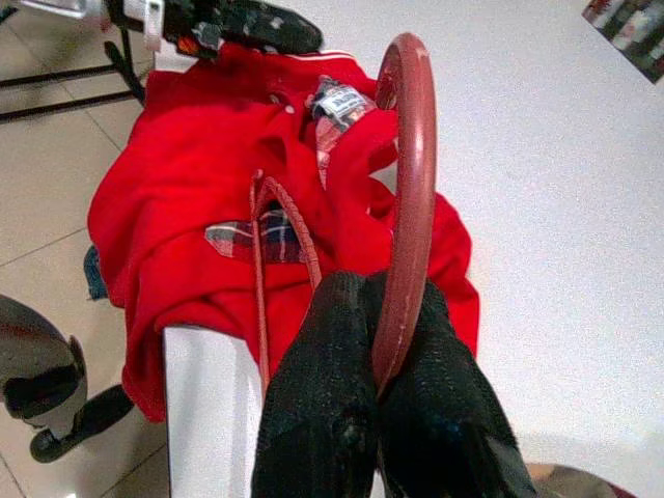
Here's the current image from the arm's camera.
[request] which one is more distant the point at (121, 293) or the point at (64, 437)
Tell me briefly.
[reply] The point at (64, 437) is the more distant one.
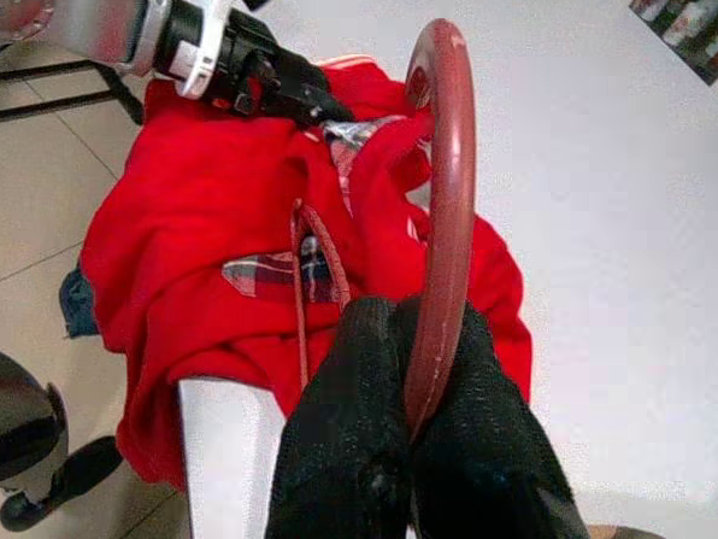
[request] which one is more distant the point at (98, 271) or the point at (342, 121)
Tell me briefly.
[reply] The point at (342, 121) is the more distant one.
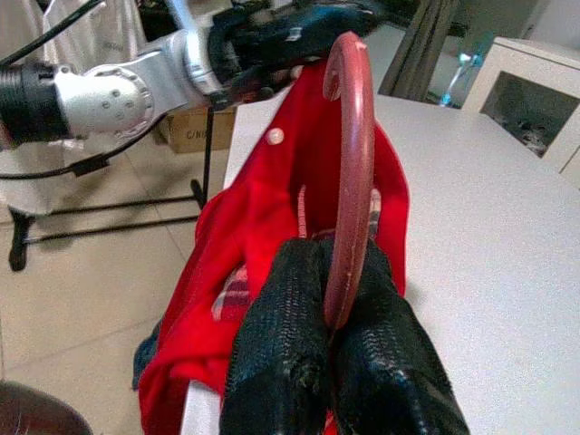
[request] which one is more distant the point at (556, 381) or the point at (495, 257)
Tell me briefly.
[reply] The point at (495, 257) is the more distant one.
